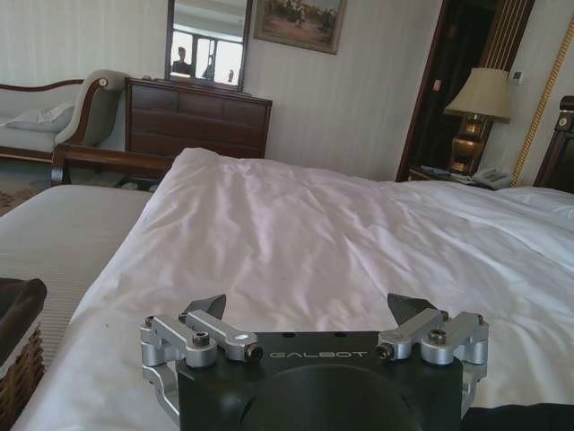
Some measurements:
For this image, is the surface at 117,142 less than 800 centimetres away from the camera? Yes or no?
yes
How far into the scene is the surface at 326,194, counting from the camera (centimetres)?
127.0 centimetres
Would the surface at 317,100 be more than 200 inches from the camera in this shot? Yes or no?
no
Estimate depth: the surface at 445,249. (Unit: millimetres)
919 millimetres
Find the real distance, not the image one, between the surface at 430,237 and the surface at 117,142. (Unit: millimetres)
3100 millimetres
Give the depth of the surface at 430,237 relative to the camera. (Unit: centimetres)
99.6 centimetres
